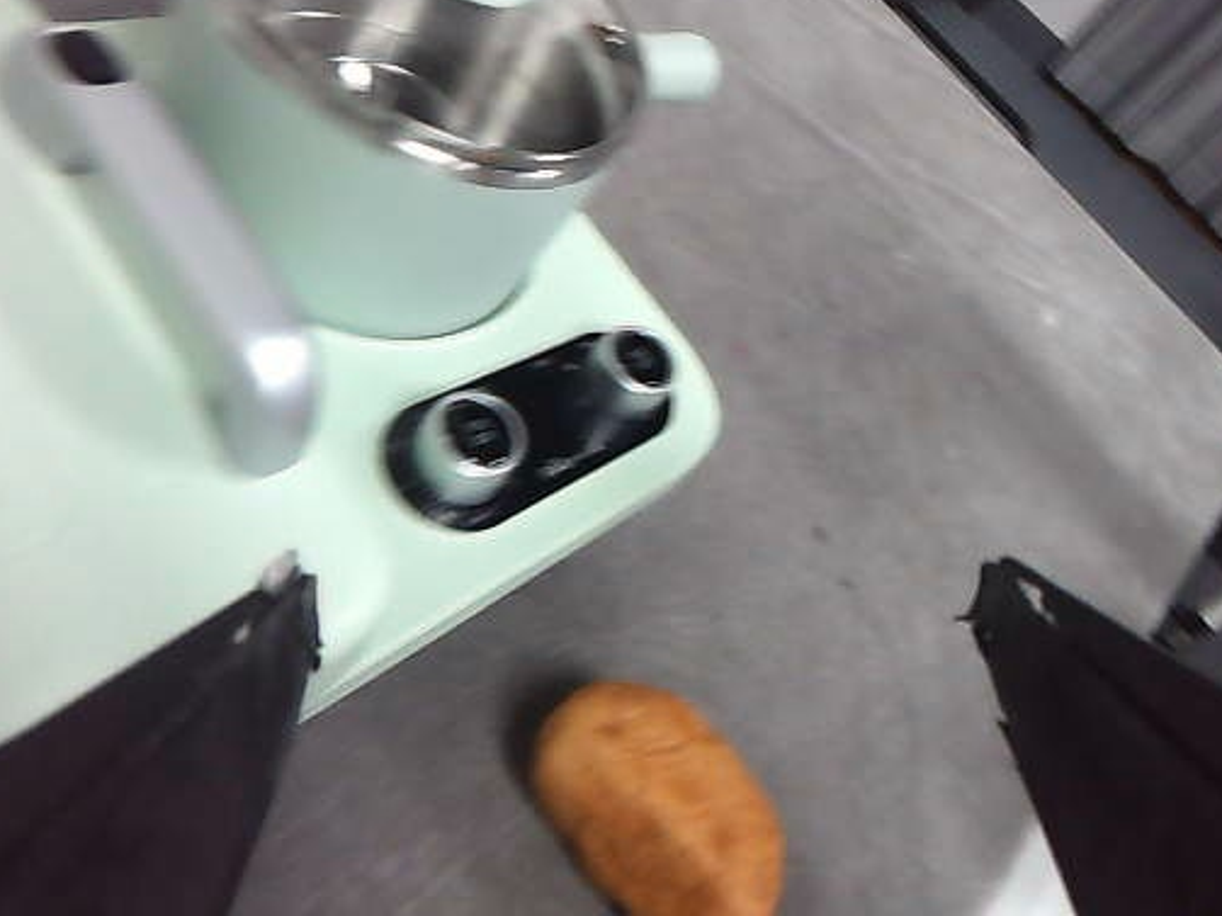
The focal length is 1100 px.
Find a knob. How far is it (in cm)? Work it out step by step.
Position in the image: (472, 440)
Edges: (428, 485), (508, 404)
Size in pixels = √((508 - 428)² + (485 - 404)²) = 114 px
Actual size ≈ 3.8 cm
Depth = focal length × actual size / size in pixels = 1100 × 3.8 / 114 = 36.7 cm
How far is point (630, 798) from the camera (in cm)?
36.1
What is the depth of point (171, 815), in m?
0.09
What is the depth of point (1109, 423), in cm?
72.5
